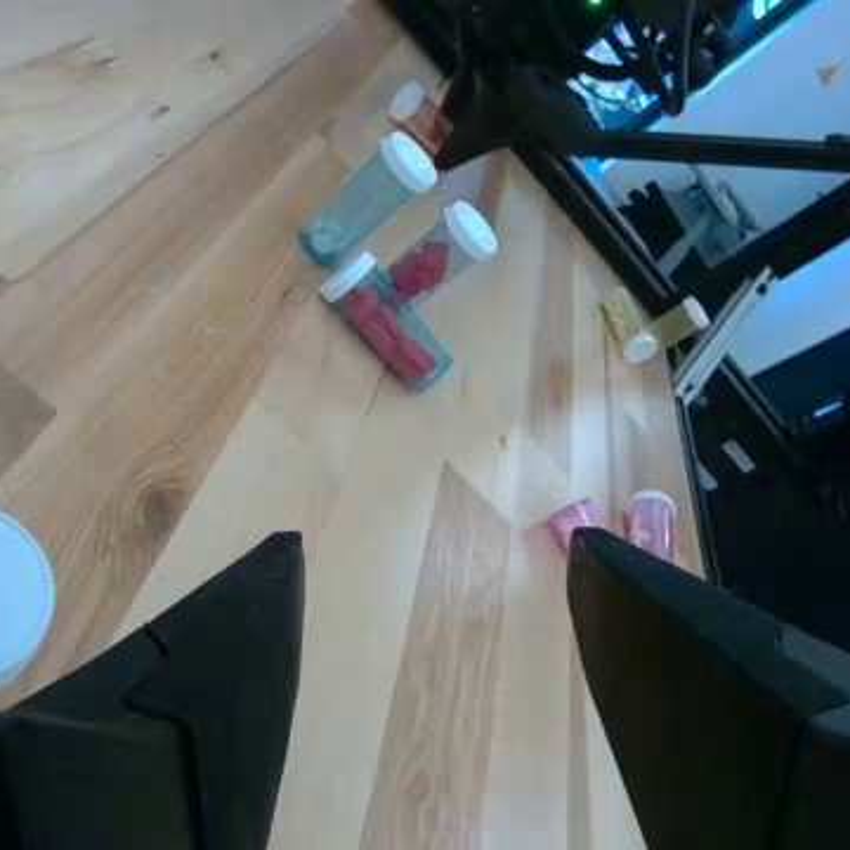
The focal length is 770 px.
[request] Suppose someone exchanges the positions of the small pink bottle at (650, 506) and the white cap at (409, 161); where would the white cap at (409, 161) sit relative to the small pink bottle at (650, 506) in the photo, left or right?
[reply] right
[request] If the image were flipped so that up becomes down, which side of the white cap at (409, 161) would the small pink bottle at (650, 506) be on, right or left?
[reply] right
